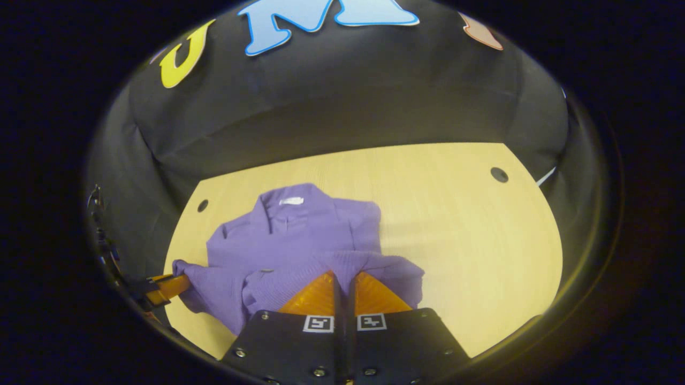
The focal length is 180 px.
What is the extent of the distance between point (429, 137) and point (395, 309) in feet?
1.459

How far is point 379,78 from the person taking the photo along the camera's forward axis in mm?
267

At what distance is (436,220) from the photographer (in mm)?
271

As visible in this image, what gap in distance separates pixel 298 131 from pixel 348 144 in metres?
0.133

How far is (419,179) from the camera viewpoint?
0.342m

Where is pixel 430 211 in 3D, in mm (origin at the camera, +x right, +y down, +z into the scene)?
(159, 31, 285)

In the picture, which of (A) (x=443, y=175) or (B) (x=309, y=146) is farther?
(B) (x=309, y=146)

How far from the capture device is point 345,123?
1.210 ft

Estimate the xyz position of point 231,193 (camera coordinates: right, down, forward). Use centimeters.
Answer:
(-34.2, -1.2, 44.7)

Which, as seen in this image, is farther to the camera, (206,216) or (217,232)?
(206,216)

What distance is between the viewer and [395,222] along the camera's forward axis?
0.287 meters

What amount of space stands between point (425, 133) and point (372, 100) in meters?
0.169

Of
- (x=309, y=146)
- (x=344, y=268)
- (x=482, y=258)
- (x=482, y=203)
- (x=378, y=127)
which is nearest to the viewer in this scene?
(x=344, y=268)

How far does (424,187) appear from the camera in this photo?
325 mm

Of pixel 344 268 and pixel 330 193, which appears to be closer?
pixel 344 268

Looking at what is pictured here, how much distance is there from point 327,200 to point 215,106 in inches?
16.57

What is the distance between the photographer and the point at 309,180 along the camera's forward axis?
1.341ft

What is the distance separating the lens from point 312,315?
70mm

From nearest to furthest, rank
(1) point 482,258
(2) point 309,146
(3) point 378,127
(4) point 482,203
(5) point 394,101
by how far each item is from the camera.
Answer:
1. (1) point 482,258
2. (4) point 482,203
3. (5) point 394,101
4. (3) point 378,127
5. (2) point 309,146

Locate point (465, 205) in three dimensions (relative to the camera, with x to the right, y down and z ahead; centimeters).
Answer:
(23.7, 2.0, 27.3)

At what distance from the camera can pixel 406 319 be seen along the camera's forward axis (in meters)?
0.060

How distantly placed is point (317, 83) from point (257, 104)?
15.6 cm

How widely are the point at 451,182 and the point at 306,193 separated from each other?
1.026ft
